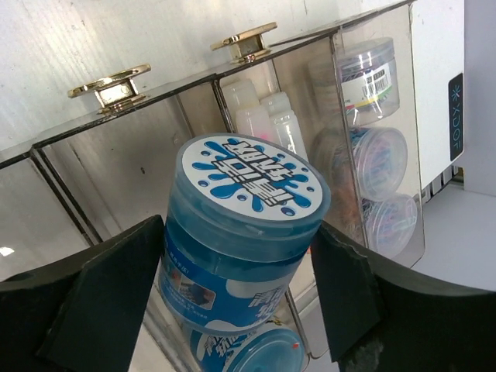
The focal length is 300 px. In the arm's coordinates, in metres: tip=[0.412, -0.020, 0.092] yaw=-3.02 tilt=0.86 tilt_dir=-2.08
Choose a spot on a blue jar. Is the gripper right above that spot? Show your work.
Blue jar: at (249, 203)
Going straight down, the gripper lands at: (235, 224)
Error right in the picture: about -0.018 m, ignoring height (the point only appears right of the landing spot because of the viewpoint)
Error up in the picture: about 0.022 m
Picture right, in the arm's axes = (cos(yaw), sin(yaw)) = (cos(-3.02), sin(-3.02)) = (-0.993, -0.121)
Picture up, in the arm's axes = (-sin(yaw), cos(yaw)) = (0.121, -0.993)
Move = error right * picture right + error up * picture up = -0.018 * (-0.993, -0.121) + 0.022 * (0.121, -0.993) = (0.021, -0.020) m
Goal = tip + move = (0.412, -0.020) + (0.021, -0.020) = (0.433, -0.040) m
Length of the move = sqrt(0.021^2 + (-0.020)^2) = 0.029 m
Lined up (within 0.02 m)? 0.029 >= 0.02, so no
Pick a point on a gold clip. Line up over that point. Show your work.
Gold clip: at (116, 92)
Going straight down, the gripper lands at: (235, 224)
Error right in the picture: about -0.043 m
Error up in the picture: about 0.062 m
Picture right, in the arm's axes = (cos(yaw), sin(yaw)) = (cos(-3.02), sin(-3.02)) = (-0.993, -0.121)
Picture up, in the arm's axes = (-sin(yaw), cos(yaw)) = (0.121, -0.993)
Move = error right * picture right + error up * picture up = -0.043 * (-0.993, -0.121) + 0.062 * (0.121, -0.993) = (0.050, -0.056) m
Goal = tip + move = (0.412, -0.020) + (0.050, -0.056) = (0.462, -0.076) m
Length of the move = sqrt(0.050^2 + (-0.056)^2) = 0.075 m
Lined up before the move (within 0.02 m)? 0.075 >= 0.02, so no
